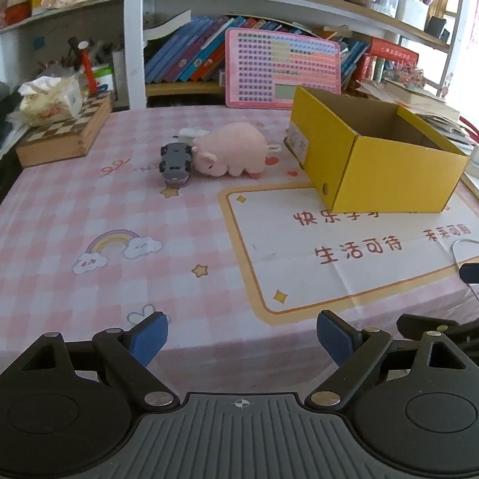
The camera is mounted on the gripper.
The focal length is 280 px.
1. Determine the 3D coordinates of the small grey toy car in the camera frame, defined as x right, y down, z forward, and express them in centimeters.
(-8.9, -11.0, 36.1)
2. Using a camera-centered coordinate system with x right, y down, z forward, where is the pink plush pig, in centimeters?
(-1.6, -12.7, 37.7)
